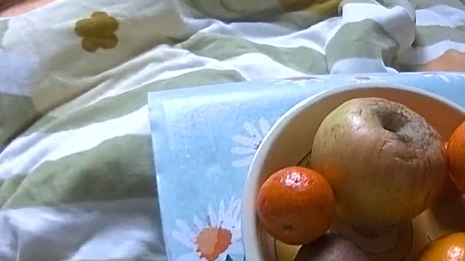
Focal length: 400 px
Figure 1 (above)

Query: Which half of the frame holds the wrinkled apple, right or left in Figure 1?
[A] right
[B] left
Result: [A] right
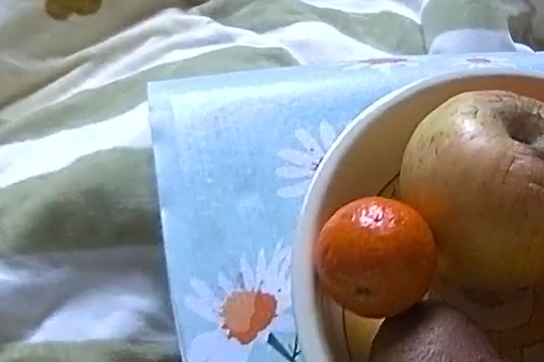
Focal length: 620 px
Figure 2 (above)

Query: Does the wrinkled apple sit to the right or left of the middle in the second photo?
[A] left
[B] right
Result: [B] right
